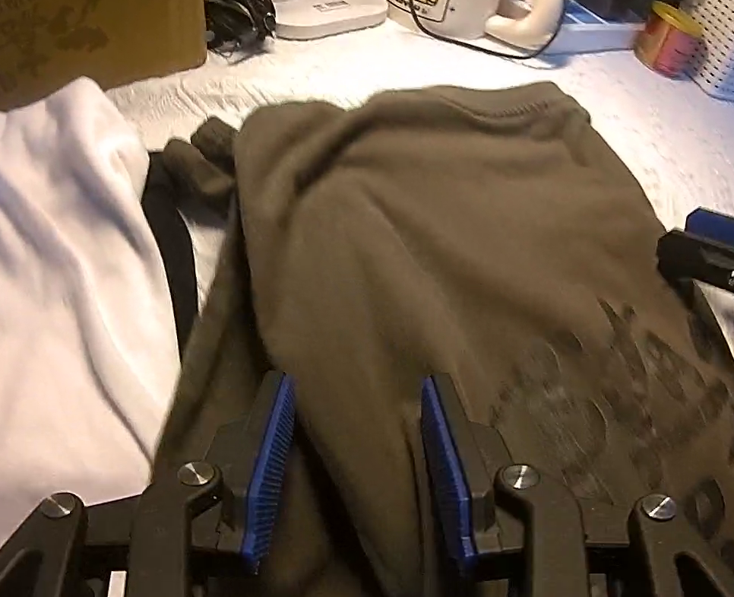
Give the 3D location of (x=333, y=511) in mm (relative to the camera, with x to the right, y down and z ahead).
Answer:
(-9, 60, 122)

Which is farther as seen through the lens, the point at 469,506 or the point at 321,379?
the point at 321,379

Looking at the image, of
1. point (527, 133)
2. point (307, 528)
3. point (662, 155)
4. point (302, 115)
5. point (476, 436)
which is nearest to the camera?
point (476, 436)

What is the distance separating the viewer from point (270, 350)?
0.132 metres

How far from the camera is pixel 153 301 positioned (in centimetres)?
14.6

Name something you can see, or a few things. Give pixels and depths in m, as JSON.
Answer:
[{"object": "loose sleeve", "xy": [197, 152], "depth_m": 0.179}]

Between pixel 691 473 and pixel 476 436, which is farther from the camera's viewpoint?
pixel 691 473

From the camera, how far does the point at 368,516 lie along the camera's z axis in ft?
0.370

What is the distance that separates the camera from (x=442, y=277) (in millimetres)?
155

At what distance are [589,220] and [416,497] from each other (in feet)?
0.438

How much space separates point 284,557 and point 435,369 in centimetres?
7.0

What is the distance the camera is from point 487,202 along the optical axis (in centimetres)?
17.6

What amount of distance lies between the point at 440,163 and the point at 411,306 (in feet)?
0.226

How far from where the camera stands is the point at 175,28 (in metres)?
0.196

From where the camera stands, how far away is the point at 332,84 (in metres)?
0.235

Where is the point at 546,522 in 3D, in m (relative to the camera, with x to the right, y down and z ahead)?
(0.029, 0.037, 0.066)

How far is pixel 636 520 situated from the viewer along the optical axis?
0.064m

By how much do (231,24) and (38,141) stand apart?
0.452ft
